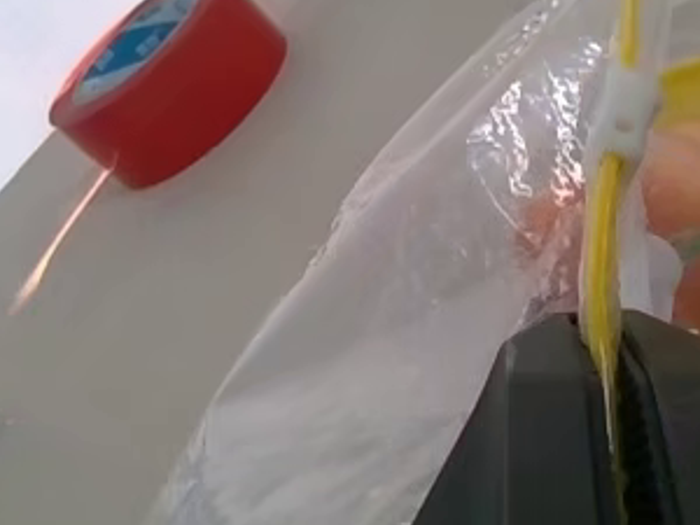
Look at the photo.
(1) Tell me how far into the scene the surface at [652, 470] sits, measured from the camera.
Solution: Looks like 6.7 cm.
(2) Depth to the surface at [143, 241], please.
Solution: Roughly 44.4 cm.
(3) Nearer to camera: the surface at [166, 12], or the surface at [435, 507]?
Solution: That would be the surface at [435, 507].
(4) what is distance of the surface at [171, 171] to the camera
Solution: Roughly 45.7 cm.
